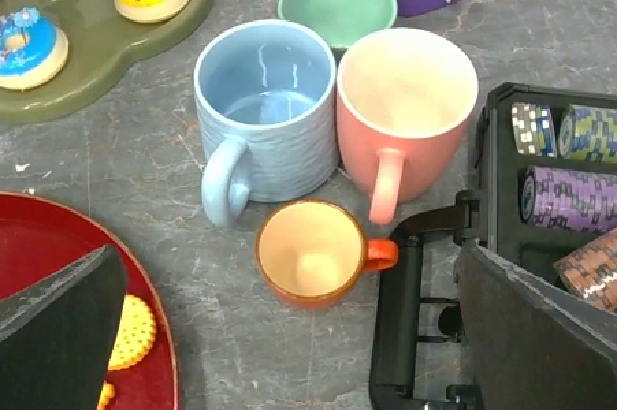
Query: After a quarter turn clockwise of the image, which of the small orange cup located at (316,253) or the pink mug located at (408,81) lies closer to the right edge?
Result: the pink mug
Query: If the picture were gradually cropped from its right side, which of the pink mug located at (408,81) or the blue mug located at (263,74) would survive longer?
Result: the blue mug
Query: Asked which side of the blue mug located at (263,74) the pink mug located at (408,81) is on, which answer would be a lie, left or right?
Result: left
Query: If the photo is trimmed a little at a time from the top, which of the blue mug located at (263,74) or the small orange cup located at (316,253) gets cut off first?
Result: the blue mug
